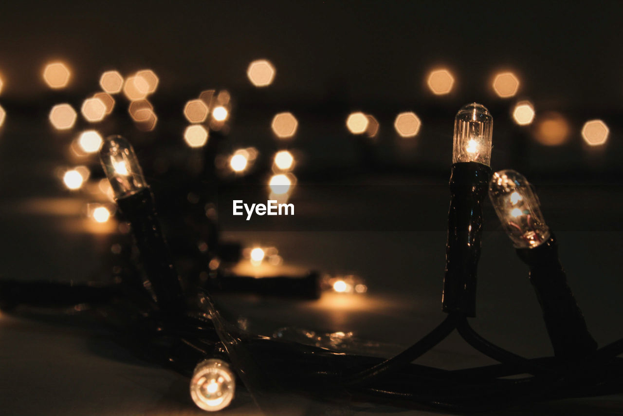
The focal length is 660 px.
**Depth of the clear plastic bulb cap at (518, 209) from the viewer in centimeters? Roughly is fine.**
10 cm

